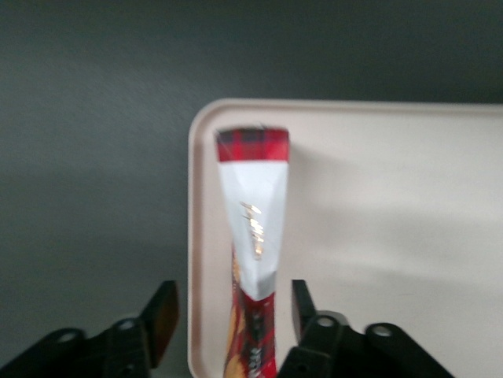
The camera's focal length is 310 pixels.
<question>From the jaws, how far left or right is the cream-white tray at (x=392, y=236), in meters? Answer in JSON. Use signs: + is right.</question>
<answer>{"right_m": 0.135}</answer>
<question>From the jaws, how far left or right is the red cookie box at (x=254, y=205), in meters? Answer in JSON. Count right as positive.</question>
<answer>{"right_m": 0.012}</answer>
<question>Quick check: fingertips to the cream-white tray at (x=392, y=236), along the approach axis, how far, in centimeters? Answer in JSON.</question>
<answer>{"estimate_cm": 10.4}</answer>
